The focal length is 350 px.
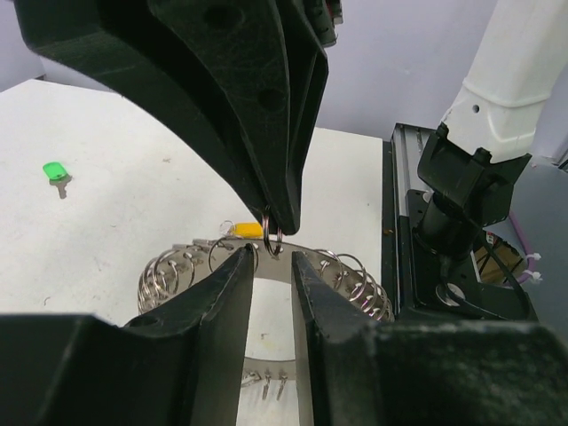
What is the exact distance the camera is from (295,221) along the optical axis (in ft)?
0.51

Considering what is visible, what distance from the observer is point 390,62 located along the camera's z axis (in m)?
0.58

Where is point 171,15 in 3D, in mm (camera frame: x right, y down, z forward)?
(-22, -39, 68)

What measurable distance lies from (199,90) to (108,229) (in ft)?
1.16

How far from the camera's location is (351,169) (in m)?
0.54

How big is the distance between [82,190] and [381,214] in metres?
0.39

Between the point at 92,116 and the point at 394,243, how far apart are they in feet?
1.75

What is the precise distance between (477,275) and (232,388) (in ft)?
1.25

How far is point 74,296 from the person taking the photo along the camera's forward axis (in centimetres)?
33.3

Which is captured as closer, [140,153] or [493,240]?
[493,240]

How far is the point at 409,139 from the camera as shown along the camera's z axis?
0.62 meters

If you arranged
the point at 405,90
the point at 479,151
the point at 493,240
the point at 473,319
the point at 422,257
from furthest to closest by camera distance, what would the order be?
the point at 405,90, the point at 493,240, the point at 422,257, the point at 473,319, the point at 479,151

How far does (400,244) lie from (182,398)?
0.39 meters

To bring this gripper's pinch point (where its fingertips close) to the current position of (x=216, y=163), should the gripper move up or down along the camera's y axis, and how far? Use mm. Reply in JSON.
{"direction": "up", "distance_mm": 36}

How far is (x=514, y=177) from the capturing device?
0.32m

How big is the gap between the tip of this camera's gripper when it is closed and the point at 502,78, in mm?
245

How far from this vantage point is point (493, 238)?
44.8 centimetres

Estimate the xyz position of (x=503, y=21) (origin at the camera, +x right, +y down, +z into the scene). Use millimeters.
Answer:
(165, -145, 256)

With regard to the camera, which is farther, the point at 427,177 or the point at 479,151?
the point at 427,177

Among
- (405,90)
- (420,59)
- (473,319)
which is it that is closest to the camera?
(473,319)

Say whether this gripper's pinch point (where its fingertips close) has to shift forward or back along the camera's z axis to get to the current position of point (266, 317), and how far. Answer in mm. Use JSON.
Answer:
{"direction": "forward", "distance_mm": 185}

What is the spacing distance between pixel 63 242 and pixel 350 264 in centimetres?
31.9

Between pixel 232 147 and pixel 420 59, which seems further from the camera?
pixel 420 59

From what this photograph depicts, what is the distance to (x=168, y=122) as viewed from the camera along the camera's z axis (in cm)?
10.9

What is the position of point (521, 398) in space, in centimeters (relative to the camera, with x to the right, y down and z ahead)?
(2.0, 1.5, 2.9)

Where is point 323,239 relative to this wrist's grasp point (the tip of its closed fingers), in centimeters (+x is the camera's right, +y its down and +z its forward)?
(5.4, 0.9, 26.9)

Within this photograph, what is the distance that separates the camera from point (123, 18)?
75mm
